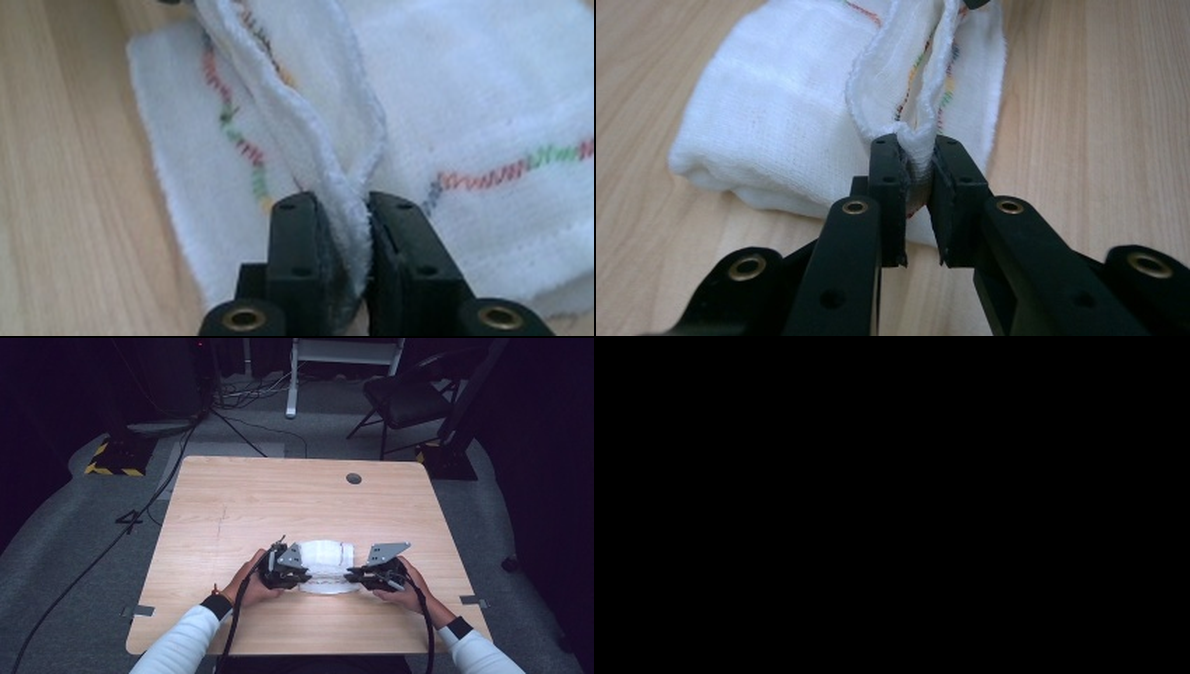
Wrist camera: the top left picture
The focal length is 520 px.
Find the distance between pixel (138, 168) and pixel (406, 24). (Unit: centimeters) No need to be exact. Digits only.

9

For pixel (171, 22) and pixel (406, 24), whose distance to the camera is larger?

pixel (171, 22)

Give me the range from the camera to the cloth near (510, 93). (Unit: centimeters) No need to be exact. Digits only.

14

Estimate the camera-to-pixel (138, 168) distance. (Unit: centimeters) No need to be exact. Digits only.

16

